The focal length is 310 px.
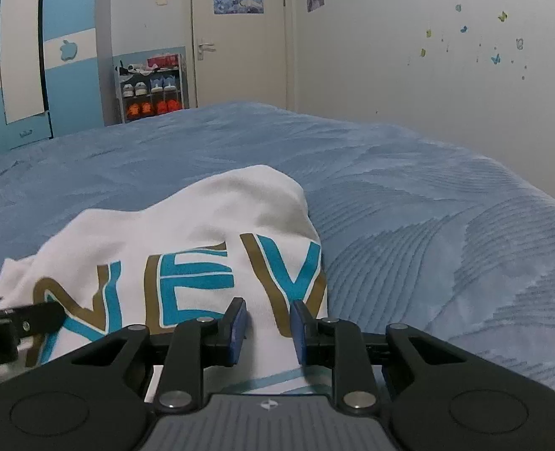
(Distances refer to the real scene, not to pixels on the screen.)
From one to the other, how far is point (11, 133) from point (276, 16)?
2.246m

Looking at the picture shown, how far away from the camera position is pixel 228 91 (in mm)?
2400

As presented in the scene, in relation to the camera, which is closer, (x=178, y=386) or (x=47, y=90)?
(x=178, y=386)

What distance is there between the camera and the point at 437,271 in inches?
7.03

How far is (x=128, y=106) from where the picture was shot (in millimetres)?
2050

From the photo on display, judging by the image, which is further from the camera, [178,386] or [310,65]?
[310,65]

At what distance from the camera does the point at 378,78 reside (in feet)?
4.929

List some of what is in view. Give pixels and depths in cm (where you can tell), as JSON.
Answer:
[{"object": "sweatshirt", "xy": [204, 213]}, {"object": "door", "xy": [237, 37], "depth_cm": 224.5}, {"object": "white wall", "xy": [455, 100], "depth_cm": 106.2}, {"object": "blue wardrobe", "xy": [15, 58]}, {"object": "bedspread", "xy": [435, 226], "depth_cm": 21.8}]

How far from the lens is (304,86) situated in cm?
228.6

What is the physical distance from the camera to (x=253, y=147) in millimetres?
458

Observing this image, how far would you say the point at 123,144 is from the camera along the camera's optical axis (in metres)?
0.660

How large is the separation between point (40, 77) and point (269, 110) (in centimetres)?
174.6

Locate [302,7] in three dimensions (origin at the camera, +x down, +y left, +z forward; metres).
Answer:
(-1.738, -0.209, 2.086)

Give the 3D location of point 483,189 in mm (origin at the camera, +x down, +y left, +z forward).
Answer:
(-35, -192, 250)

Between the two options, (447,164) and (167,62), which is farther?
(167,62)

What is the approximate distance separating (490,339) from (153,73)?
2.460 m

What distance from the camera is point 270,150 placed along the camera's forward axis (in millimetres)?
434

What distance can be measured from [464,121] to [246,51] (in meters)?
1.897
